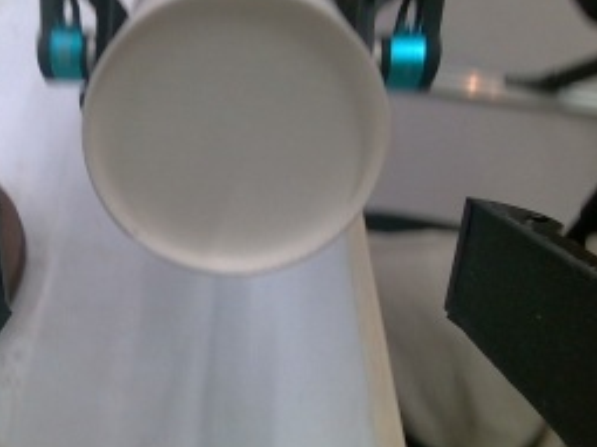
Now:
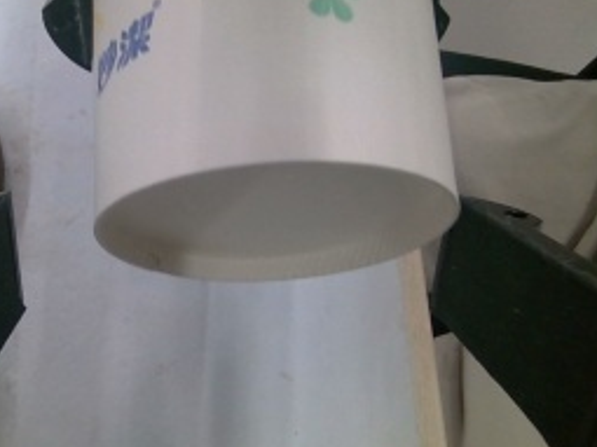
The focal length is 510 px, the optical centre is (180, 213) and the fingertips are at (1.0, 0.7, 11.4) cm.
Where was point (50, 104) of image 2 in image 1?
[70, 211]
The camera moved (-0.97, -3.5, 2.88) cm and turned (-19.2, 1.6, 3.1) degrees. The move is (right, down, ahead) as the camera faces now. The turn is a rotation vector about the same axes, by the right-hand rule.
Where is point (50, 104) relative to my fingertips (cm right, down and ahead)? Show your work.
In image 1: (70, 211)
Lens distortion: small
Corrected for the turn = (70, 211) rotated by (19.2, -1.6, -3.1) degrees = (43, 40)
Parallax in y = 40 - 104 = -64 px
Pixels from centre = 40 - 213 = -173 px
Depth = (focal length × move down - pixels from centre × move ahead) / parallax = (510 × (-3.5) - (-173) × 2.88) / (-64) = (-1785 - (-498.24)) / (-64) = -1286.76 / (-64) = 20.1 cm
Right of the camera = (x - centre x) × depth / focal length = (50 - 180) × 20.1 / 510 = -5.1 cm
Down from the camera = (y - centre y) × depth / focal length = (104 - 213) × 20.1 / 510 = -4.3 cm
From the fingertips = (right, down, depth) - fingertips = (-5.1, -4.3, 20.1) - (1.0, 0.7, 11.4) = (-6.1, -5.0, 8.7) cm
Between the fingers? no
